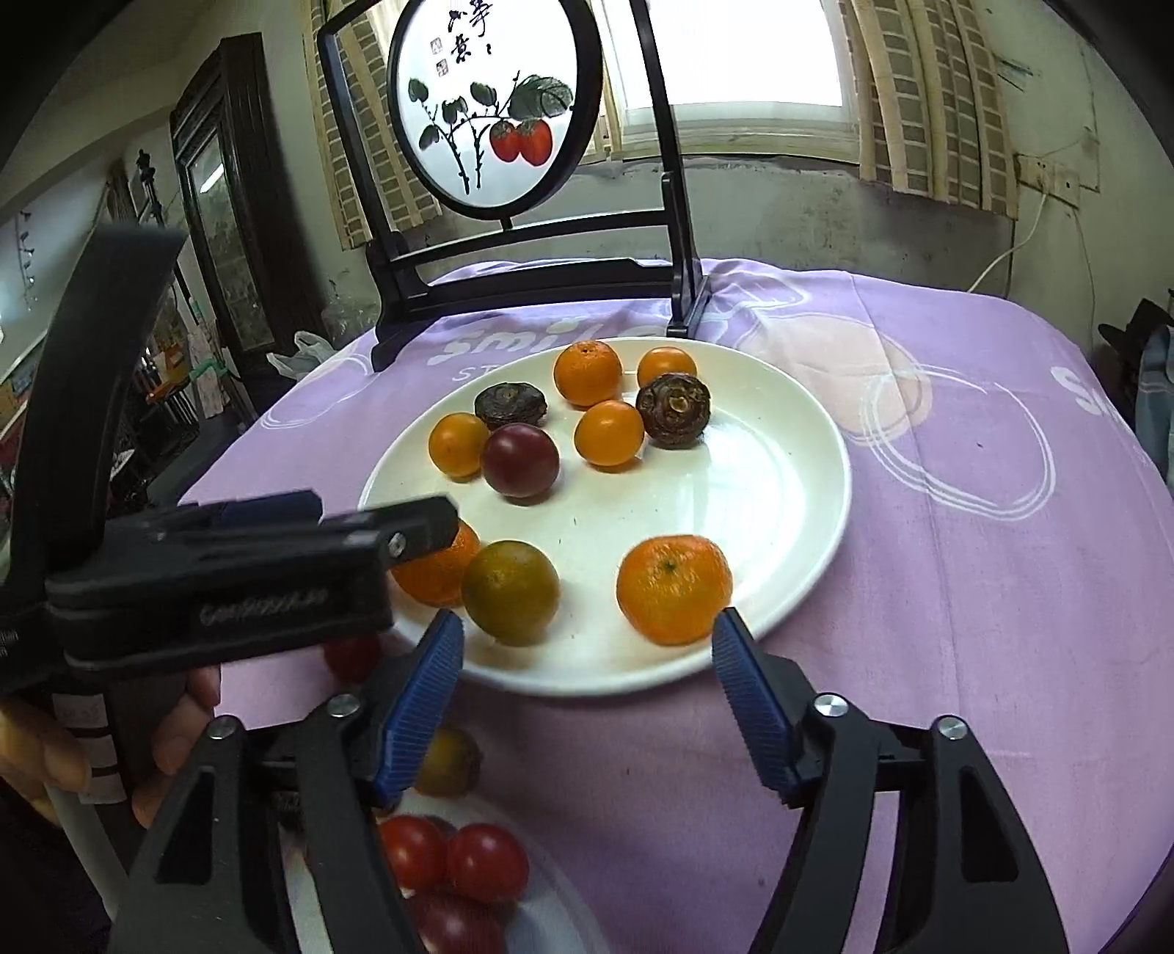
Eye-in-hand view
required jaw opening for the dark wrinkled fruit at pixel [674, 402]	1.6 inches
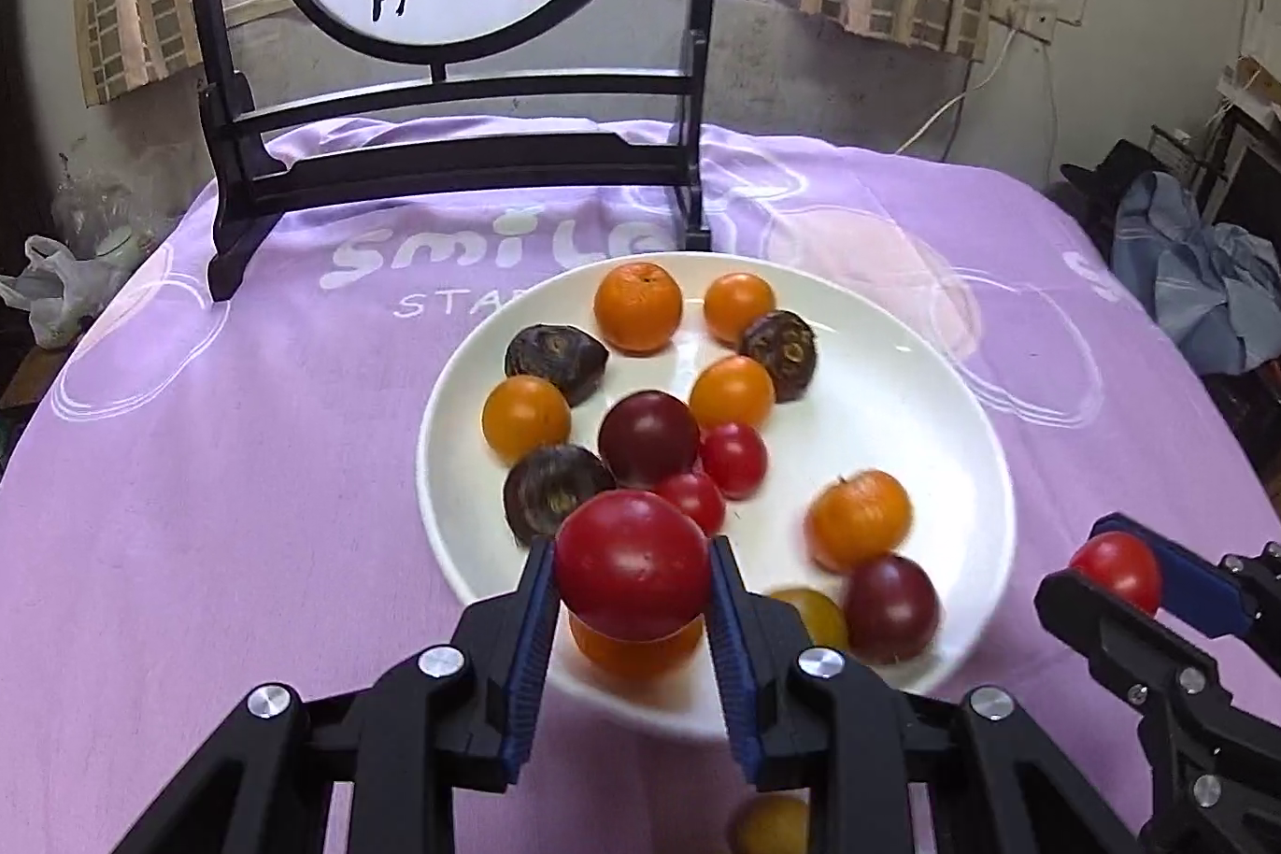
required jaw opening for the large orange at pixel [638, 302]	1.7 inches
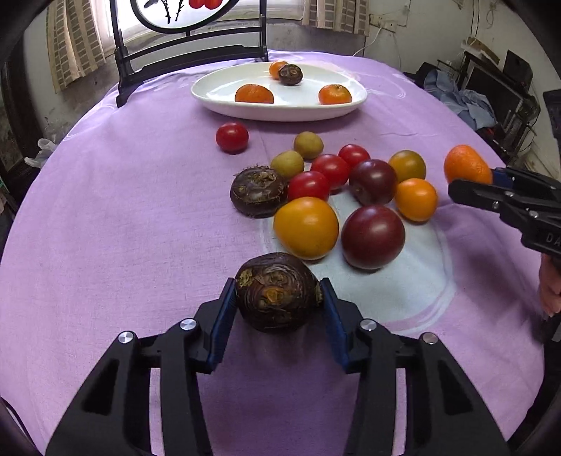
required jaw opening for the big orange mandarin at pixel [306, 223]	1.4 inches
